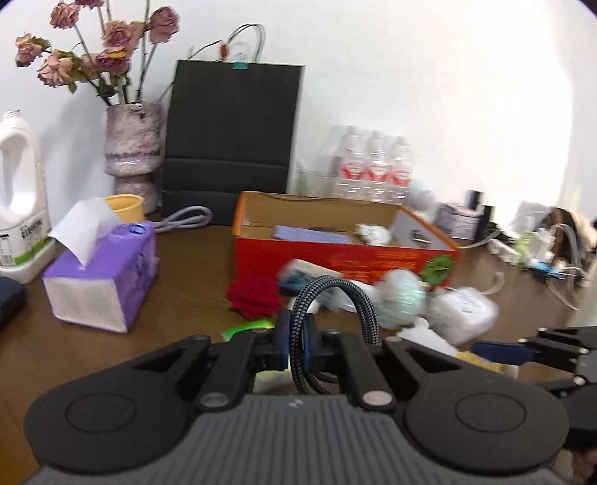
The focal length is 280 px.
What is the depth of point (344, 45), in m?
0.52
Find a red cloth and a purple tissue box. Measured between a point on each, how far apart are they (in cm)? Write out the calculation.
Red cloth: pixel (253, 294), depth ≈ 30.2 cm
Purple tissue box: pixel (101, 283), depth ≈ 21.1 cm
Offset across the image ≈ 13.5 cm
Depth offset = 30.2 - 21.1 = 9.1 cm
Total distance = √(offset across the image² + depth offset²) = √(13.5² + 9.1²) = 16.3 cm
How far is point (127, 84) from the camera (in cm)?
38.9
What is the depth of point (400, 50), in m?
0.53
